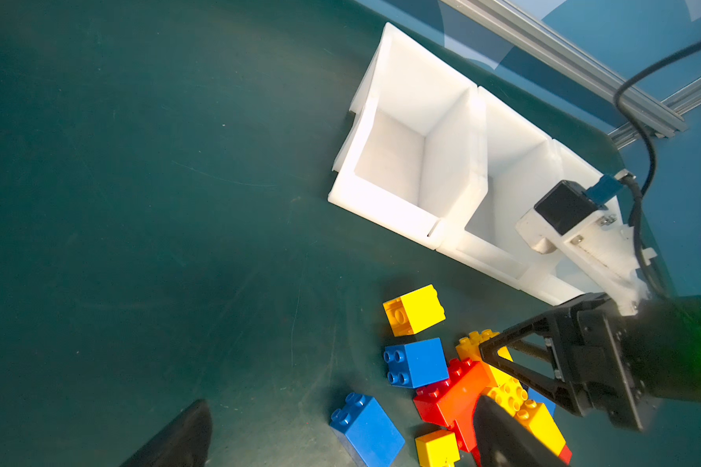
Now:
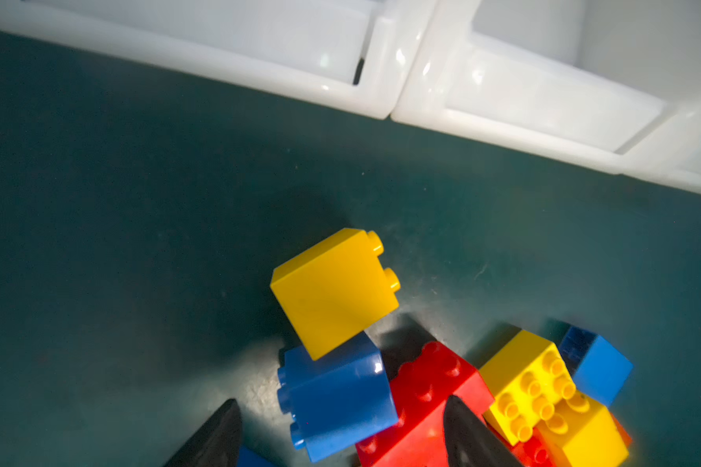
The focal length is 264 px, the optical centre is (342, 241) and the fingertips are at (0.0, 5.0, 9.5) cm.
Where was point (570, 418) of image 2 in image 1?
[528, 411]
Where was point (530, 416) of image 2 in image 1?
[509, 405]
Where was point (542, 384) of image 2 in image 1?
[510, 390]
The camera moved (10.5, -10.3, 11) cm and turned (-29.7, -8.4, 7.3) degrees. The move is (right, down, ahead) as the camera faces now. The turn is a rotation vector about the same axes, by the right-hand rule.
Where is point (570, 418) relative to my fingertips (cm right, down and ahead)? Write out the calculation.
Same point in image 1: (528, 411)
Lens distortion: small
Without the rotation = (528, 411) rotated by (29.7, 8.4, -7.3) degrees = (569, 239)
Shift in y = 239 - 418 = -179 px
Pixels from centre = 239 - 241 = -2 px
Depth = (focal length · move down - pixels from centre · move ahead) / shift = (264 · (-10.3) - (-2) · 11) / (-179) = (-2719.2 - (-22)) / (-179) = -2697.2 / (-179) = 15.1 cm
Right of the camera ≈ 13.1 cm
Down from the camera ≈ 9.5 cm
From the fingertips = (right, down, depth) - fingertips = (13.1, 9.5, 15.1) - (0.0, 5.0, 9.5) = (13.1, 4.5, 5.6) cm
Between the fingers? no
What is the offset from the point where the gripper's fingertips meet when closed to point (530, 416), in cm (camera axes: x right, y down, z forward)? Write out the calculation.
Same point in image 1: (509, 405)
Lens distortion: small
Without the rotation = (509, 405) rotated by (29.7, 8.4, -7.3) degrees = (550, 236)
Shift in y = 236 - 416 = -180 px
Pixels from centre = 236 - 241 = -5 px
Depth = (focal length · move down - pixels from centre · move ahead) / shift = (264 · (-10.3) - (-5) · 11) / (-180) = (-2719.2 - (-55)) / (-180) = -2664.2 / (-180) = 14.8 cm
Right of the camera ≈ 10.6 cm
Down from the camera ≈ 9.2 cm
From the fingertips = (right, down, depth) - fingertips = (10.6, 9.2, 14.8) - (0.0, 5.0, 9.5) = (10.6, 4.2, 5.3) cm
Between the fingers? no
